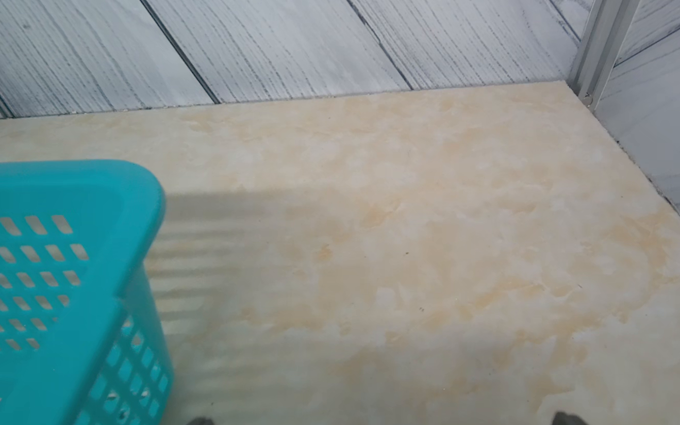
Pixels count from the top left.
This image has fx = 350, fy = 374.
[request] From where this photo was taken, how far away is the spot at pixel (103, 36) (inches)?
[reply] 15.6in
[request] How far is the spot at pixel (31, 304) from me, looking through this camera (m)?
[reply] 0.179m
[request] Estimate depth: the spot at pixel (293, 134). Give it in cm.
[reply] 33.5cm
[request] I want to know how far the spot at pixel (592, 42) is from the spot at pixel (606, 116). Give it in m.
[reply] 0.076m
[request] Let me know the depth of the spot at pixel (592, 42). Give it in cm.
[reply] 34.5cm
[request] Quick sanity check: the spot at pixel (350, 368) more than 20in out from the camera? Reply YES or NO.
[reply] NO
